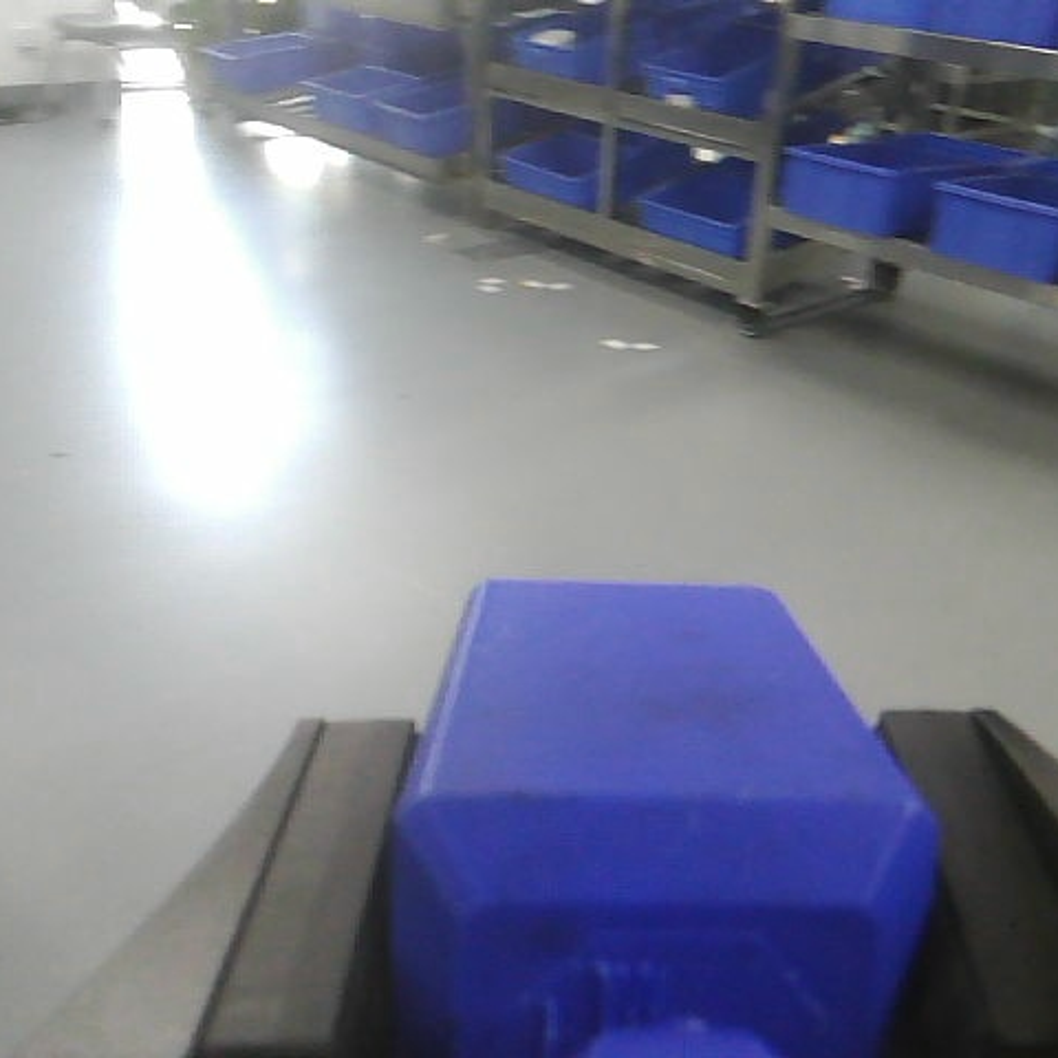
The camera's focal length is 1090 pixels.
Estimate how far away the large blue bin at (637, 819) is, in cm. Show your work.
True span ≈ 4.3 cm
Edges: (393, 819), (933, 819)
Span in the image = 933 - 393 = 540 px
Depth = focal length × true span / span in the image = 1090 × 4.3 / 540 = 8.7 cm
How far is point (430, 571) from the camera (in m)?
1.940
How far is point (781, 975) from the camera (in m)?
0.082
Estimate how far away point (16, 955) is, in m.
1.210
